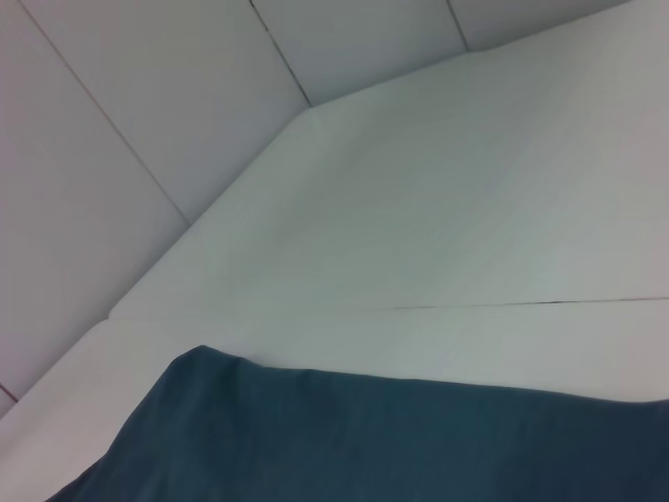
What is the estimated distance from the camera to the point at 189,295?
855mm

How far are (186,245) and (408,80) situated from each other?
462 millimetres

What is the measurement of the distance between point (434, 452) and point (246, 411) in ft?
0.679

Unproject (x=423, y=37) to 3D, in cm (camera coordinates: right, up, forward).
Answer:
(13.6, 35.3, 103.9)

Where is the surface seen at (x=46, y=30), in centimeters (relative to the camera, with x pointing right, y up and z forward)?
(-42.7, 32.4, 93.0)

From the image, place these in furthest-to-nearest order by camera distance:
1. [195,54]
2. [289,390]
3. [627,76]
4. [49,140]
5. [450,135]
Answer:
1. [195,54]
2. [49,140]
3. [450,135]
4. [627,76]
5. [289,390]

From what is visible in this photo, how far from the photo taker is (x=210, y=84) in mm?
1134

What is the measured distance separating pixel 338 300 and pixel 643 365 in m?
0.309

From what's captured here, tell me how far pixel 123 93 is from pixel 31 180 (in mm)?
205

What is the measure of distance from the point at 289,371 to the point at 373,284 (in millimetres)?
119

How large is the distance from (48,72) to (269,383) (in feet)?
2.091

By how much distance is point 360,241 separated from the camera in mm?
710

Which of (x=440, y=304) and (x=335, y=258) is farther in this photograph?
(x=335, y=258)

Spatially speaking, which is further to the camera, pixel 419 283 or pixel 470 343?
pixel 419 283

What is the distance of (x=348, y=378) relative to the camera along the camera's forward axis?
0.523 metres

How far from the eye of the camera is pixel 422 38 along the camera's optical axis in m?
1.042

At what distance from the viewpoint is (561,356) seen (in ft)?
1.388

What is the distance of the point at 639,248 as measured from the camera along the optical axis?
0.466 meters

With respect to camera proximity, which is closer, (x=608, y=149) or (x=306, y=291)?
(x=608, y=149)

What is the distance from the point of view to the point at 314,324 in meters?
0.622

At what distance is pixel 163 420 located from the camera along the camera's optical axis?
1.962 ft

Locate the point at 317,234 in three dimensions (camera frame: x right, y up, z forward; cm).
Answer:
(-2.9, 2.4, 78.5)

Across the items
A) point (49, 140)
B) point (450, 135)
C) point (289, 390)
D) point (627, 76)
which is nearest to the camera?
point (289, 390)
